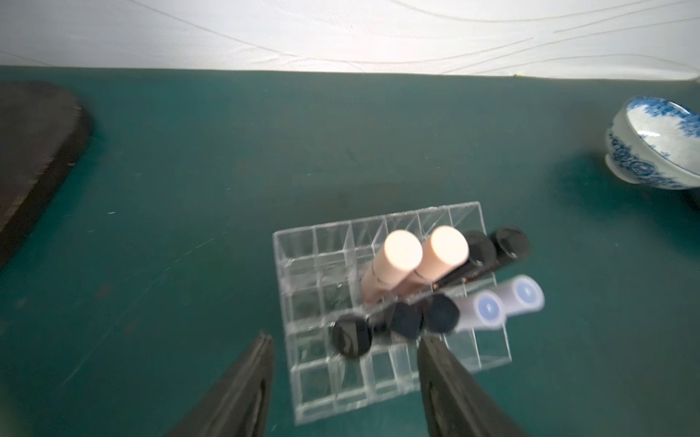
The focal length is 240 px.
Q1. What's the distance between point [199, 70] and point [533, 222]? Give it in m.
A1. ~0.425 m

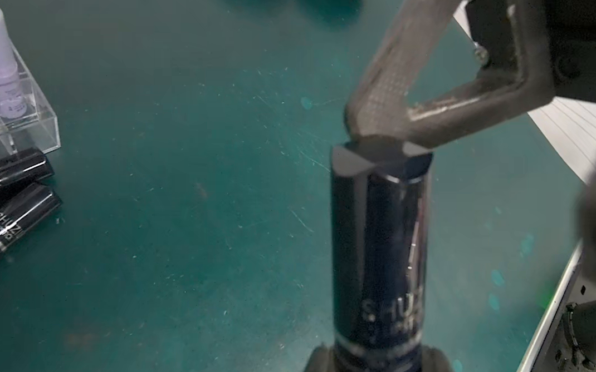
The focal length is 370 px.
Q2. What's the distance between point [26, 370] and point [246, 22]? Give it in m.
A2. ~0.316 m

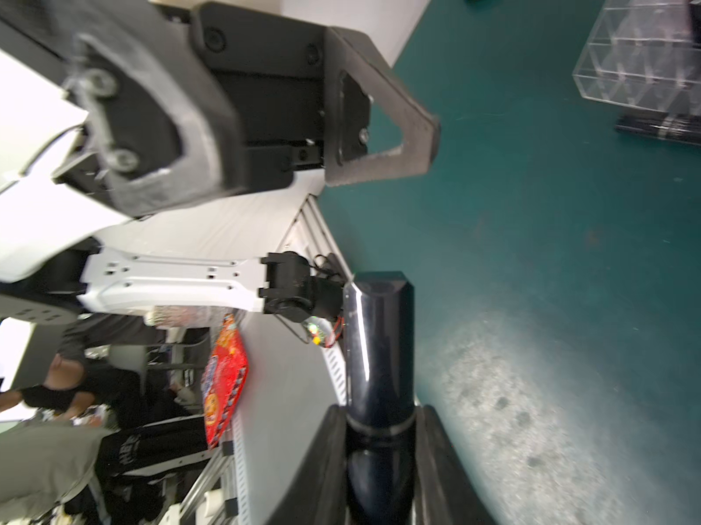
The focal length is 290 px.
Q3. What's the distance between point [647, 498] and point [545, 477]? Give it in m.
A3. ~0.068 m

